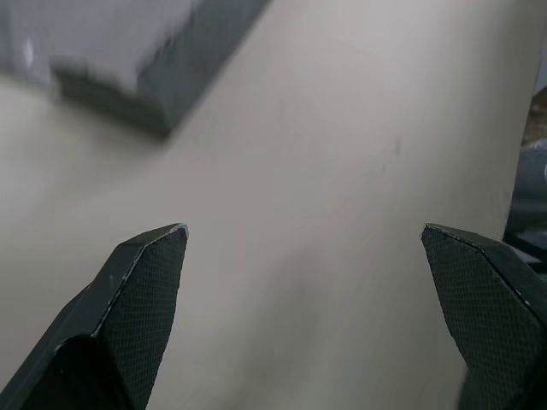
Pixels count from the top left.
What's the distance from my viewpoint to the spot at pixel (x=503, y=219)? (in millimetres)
150 millimetres
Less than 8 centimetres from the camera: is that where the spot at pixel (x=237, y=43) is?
no
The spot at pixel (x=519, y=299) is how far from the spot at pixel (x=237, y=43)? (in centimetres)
16.7 centimetres
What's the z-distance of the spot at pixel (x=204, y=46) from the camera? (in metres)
0.155 metres
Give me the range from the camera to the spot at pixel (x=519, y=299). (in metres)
0.060 metres
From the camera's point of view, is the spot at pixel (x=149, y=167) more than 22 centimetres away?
no
